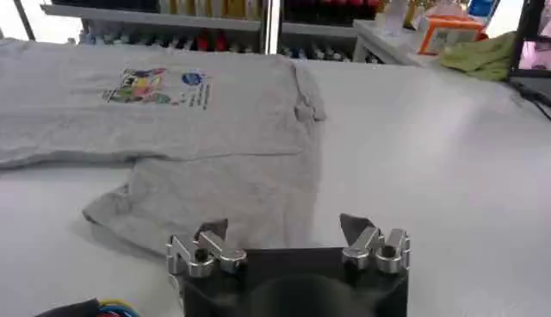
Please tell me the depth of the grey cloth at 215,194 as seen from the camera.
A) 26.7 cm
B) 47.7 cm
A
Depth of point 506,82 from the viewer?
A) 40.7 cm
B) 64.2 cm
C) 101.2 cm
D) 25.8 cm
B
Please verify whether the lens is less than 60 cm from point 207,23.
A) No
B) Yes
A
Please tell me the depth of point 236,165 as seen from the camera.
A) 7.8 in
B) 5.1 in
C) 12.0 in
C
